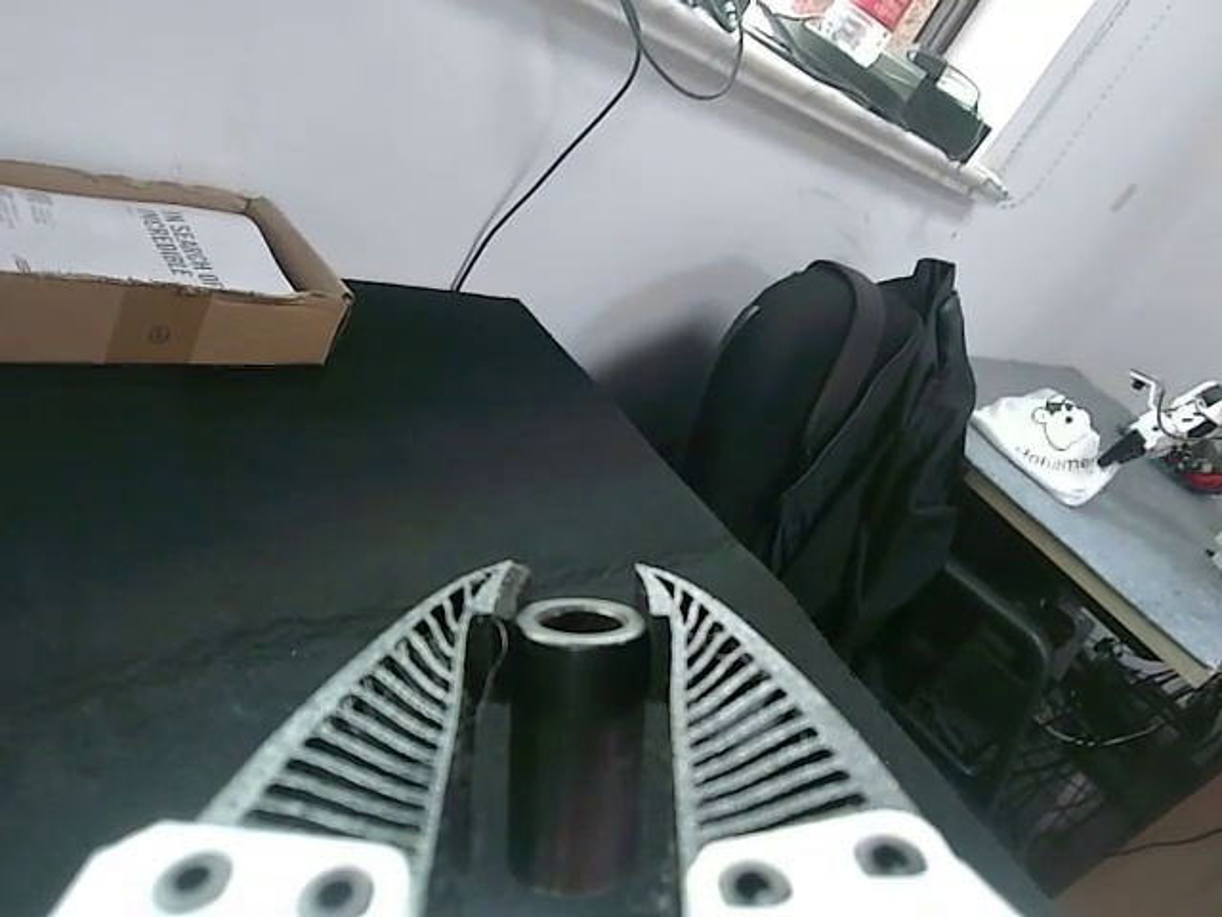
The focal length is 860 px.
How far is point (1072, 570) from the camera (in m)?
0.993
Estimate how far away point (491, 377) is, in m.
0.651
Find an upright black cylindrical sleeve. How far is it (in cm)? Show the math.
Location: (579, 734)
Endpoints: (510, 743), (642, 750)
Span in pixels = √((642 - 510)² + (750 - 743)²) = 132 px
Real span ≈ 1.8 cm
Distance = focal length · real span / span in pixels = 860 · 1.8 / 132 = 11.7 cm
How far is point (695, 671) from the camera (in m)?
0.109
